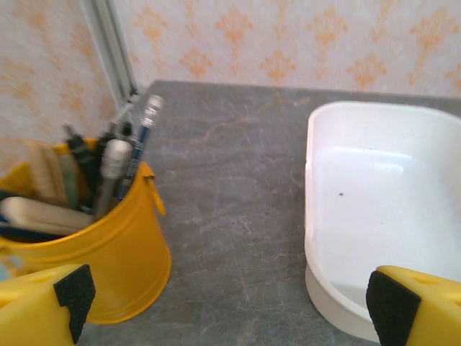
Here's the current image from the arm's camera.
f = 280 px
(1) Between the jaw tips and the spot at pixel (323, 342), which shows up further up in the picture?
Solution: The jaw tips.
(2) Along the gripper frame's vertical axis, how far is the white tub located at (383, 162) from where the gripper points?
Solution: Down: 2.4 inches.
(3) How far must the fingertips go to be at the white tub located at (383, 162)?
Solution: Approx. 12.1 inches.
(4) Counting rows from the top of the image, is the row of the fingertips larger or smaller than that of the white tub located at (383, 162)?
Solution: Larger.
